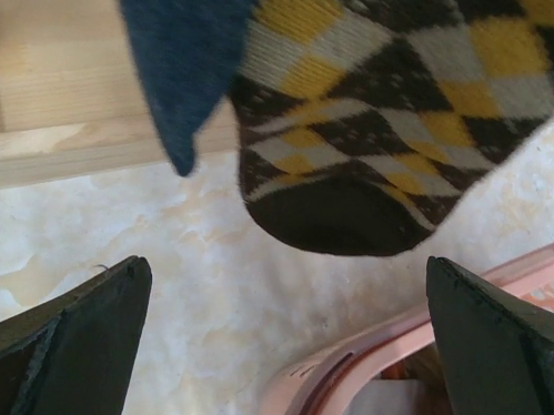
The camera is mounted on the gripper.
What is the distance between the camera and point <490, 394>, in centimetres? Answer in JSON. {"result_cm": 10.2}
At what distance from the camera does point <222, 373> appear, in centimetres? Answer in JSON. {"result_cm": 32.4}
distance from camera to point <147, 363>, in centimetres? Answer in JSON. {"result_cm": 31.4}
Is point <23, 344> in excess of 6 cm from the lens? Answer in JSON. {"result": true}
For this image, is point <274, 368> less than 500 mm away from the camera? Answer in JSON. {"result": true}
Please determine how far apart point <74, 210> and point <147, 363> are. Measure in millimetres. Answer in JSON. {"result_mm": 113}
